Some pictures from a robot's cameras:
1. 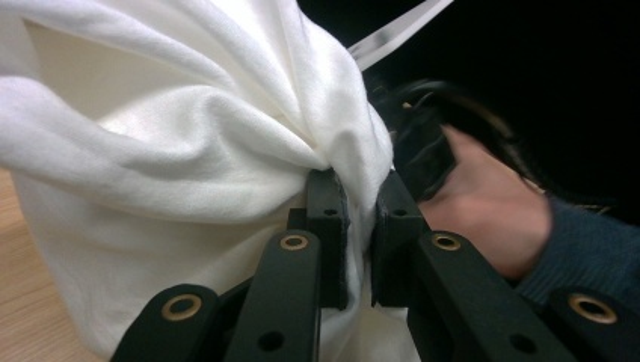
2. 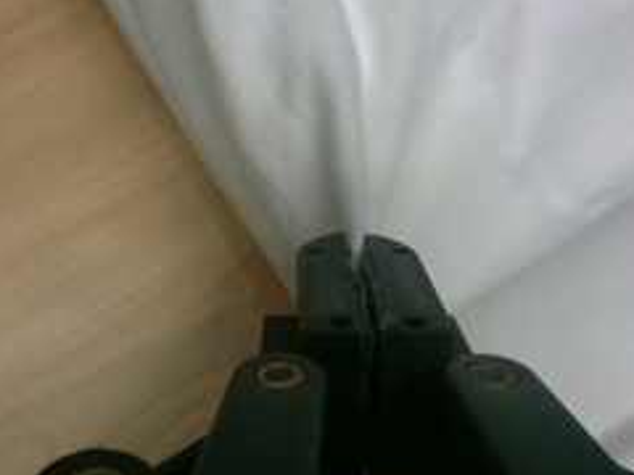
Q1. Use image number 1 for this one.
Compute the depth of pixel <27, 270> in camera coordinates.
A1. 20.3 cm.

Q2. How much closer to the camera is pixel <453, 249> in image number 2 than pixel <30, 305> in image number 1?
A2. 4.3 cm.

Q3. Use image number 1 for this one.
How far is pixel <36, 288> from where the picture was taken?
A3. 19.6 cm.

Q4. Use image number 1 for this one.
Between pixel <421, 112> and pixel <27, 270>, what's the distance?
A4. 25.5 cm.

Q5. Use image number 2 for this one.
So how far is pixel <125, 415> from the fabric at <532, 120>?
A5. 13.4 cm.

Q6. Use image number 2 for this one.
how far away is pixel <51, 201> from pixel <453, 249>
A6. 10.5 cm.

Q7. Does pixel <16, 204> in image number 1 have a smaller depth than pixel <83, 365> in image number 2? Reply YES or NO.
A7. NO.

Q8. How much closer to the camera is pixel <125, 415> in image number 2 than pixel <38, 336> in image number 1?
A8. 4.9 cm.

